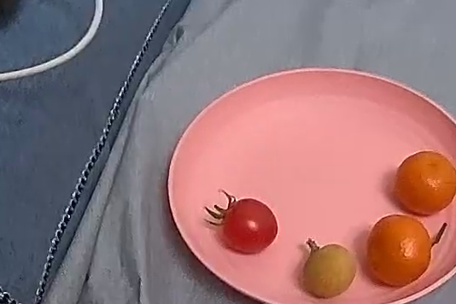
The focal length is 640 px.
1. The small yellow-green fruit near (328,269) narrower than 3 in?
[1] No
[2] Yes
[2]
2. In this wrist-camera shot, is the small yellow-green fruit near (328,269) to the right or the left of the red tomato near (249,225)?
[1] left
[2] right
[2]
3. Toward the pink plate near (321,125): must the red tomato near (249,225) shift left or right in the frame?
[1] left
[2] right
[2]
